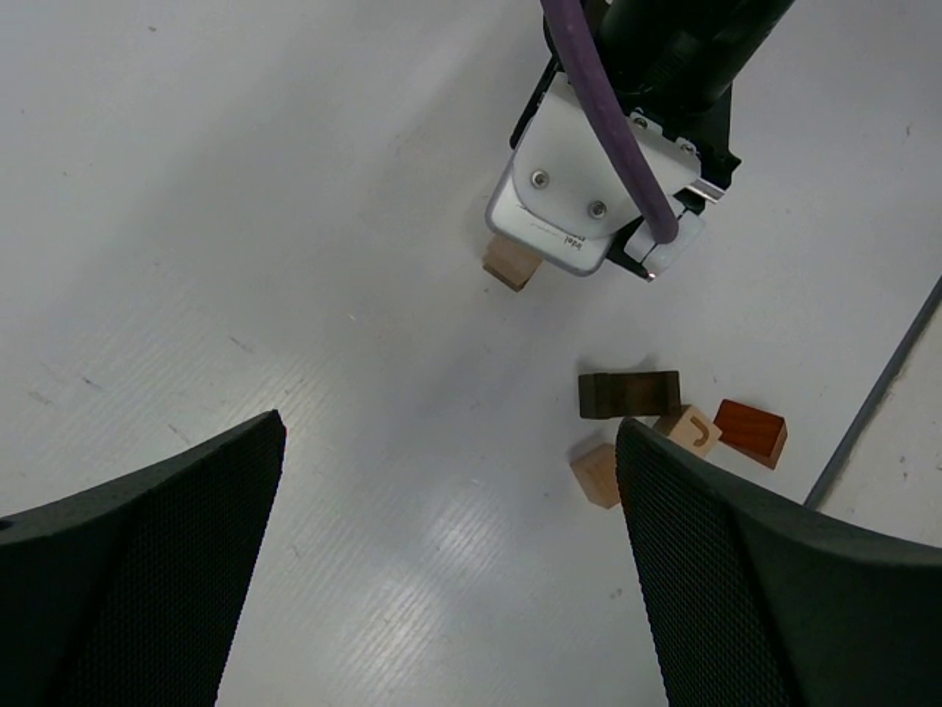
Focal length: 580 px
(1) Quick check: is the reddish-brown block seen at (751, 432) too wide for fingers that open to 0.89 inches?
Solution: Yes.
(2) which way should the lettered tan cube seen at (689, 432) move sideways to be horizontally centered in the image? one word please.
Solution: left
